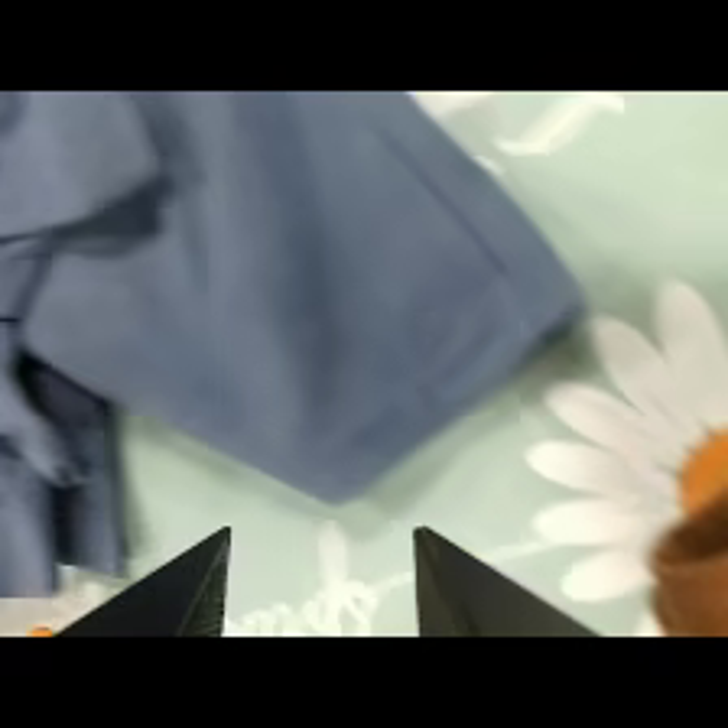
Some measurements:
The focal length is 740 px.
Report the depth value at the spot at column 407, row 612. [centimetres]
27 centimetres.
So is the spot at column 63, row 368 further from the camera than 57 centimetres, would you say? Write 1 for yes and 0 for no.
0
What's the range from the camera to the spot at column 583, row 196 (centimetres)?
20 centimetres.
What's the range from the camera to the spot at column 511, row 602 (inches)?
6 inches.
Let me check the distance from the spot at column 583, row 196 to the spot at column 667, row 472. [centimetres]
8 centimetres.
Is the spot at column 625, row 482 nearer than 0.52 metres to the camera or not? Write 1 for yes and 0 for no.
1
